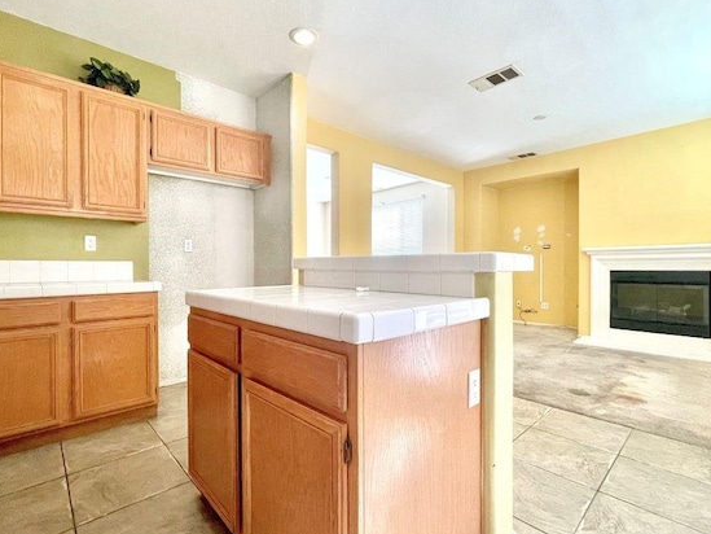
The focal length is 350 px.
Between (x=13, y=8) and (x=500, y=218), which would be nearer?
(x=13, y=8)

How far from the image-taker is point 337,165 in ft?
14.6

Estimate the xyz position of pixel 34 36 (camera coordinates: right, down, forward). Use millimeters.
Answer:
(-2117, -1505, 2353)

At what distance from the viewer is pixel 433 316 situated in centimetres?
90

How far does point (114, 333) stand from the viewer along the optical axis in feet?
7.13

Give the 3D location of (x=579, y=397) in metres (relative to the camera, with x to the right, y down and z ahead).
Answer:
(1.73, 1.02, 2.72)

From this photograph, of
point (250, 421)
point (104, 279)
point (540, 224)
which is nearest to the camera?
point (250, 421)

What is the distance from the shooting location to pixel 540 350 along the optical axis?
13.9 ft

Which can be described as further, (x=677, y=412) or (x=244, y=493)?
(x=677, y=412)

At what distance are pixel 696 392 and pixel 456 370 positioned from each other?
310cm

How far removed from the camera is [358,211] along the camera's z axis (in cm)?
463

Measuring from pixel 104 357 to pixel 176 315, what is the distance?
844 mm

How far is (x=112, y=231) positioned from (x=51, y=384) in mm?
1150

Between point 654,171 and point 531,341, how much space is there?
258 cm

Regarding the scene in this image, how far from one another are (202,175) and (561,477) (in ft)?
10.1

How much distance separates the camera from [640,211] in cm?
459

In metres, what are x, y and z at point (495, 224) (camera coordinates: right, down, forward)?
(2.55, -0.75, 6.54)

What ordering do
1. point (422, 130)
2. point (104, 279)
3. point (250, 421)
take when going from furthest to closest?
1. point (422, 130)
2. point (104, 279)
3. point (250, 421)

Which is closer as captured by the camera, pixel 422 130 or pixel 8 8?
pixel 8 8

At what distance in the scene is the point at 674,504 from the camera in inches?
58.3

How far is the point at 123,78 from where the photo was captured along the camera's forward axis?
2487 millimetres

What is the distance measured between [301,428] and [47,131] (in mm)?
2485

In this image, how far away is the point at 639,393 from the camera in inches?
111
